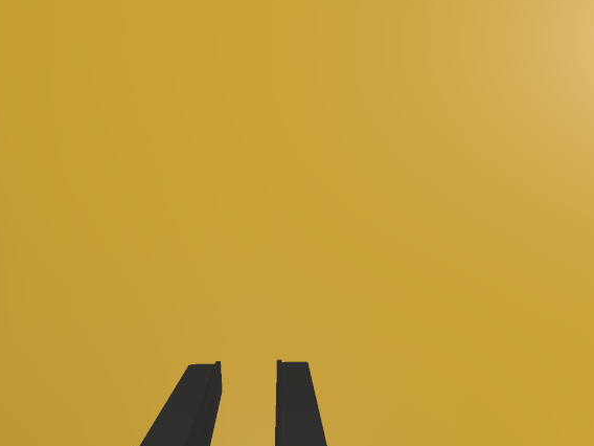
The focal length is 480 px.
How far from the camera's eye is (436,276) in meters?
0.225

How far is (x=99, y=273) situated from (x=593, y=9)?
0.221 m

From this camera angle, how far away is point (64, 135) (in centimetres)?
16.9

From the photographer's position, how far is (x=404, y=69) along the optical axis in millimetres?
185

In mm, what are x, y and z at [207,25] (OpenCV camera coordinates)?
(-31, -68, 165)

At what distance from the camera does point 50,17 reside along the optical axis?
154 mm

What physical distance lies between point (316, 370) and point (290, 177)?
0.098 m

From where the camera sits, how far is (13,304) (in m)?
0.189

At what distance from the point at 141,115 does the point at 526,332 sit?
0.212 metres

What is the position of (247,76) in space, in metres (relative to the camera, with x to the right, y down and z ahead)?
(-0.018, -0.053, 0.174)

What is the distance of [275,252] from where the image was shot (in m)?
0.204

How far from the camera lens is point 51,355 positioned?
0.658 feet

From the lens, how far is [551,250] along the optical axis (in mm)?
233

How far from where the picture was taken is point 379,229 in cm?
21.0

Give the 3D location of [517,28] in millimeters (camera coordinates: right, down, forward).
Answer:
(85, -75, 188)
